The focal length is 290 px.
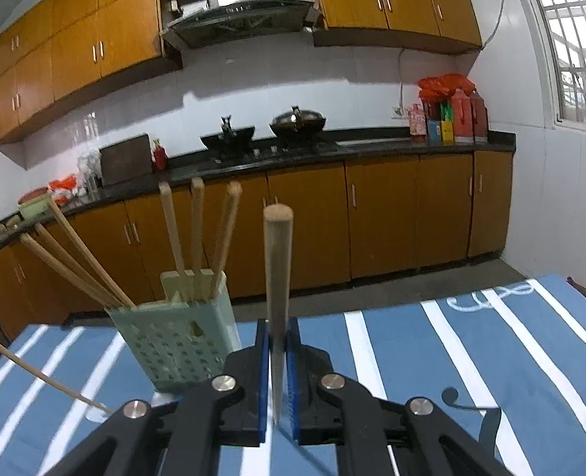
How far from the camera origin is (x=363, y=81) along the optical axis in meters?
1.723

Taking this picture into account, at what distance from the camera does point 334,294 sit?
1600 mm

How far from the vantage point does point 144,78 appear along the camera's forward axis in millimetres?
1520

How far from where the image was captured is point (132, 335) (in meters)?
0.266

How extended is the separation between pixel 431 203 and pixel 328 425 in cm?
161.5

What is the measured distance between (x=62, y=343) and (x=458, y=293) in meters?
1.718

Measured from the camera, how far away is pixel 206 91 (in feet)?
5.469

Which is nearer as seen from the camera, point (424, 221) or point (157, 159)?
point (424, 221)

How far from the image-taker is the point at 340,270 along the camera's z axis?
158.0cm

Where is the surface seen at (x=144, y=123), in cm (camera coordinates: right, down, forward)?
(-101.9, -81.8, 169.0)

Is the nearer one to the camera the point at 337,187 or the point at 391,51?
the point at 337,187

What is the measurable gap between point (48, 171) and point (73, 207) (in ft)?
3.059

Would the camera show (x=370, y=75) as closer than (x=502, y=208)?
No

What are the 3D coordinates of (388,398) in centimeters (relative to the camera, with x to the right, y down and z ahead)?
(11.3, 18.2, 27.9)

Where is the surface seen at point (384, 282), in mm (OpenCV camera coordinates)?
(553, 257, 1639)

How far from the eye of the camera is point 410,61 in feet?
5.498

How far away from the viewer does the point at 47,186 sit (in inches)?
67.47

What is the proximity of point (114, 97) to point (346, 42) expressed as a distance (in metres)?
1.644

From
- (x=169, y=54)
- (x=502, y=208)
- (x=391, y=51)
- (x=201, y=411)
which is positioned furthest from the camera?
(x=391, y=51)

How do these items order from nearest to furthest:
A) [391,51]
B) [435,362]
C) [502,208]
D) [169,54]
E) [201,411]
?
[201,411]
[435,362]
[169,54]
[502,208]
[391,51]

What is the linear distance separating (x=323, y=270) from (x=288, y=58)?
1394 millimetres

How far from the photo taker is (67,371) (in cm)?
32.8

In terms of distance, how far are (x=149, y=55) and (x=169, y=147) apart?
0.692 metres
